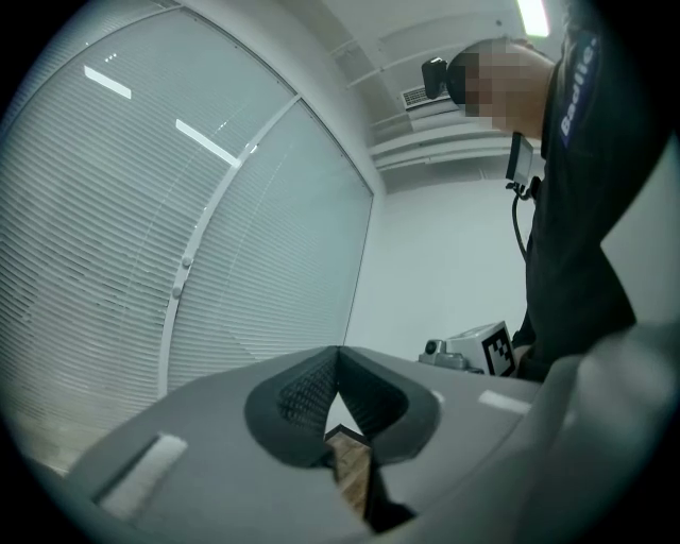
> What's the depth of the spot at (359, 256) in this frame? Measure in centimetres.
About 115.5 centimetres.
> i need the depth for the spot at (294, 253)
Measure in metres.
About 0.725 metres.
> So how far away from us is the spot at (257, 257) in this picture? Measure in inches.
About 23.2 inches.
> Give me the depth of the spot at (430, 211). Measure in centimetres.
About 120.7 centimetres.
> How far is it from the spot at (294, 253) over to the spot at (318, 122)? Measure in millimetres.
About 859 millimetres.
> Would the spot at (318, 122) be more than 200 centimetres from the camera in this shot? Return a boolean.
False
